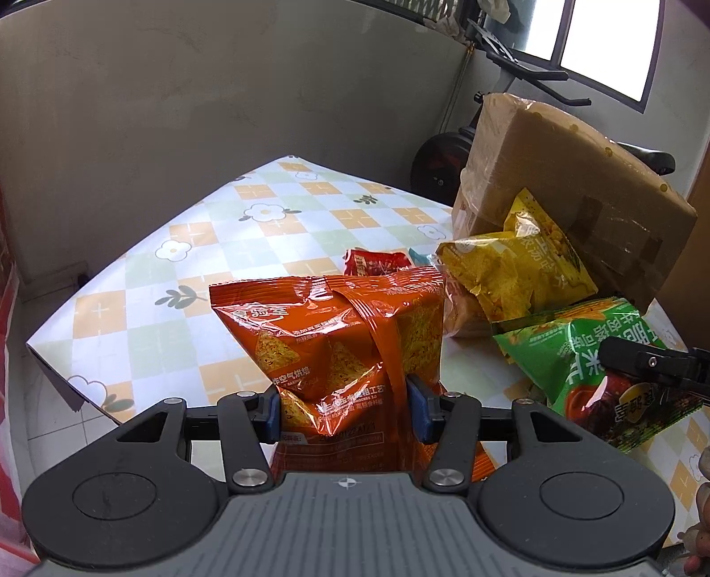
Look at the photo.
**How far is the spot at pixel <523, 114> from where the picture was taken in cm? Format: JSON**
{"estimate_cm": 25.6}

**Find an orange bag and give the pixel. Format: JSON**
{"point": [336, 337]}

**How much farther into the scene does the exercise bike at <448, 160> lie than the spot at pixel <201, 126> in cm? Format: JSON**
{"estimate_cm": 40.5}

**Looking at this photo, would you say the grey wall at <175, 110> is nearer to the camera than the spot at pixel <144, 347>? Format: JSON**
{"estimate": false}

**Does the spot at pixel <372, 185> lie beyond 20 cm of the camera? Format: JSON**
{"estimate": true}

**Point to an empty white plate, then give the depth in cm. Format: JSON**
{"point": null, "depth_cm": null}

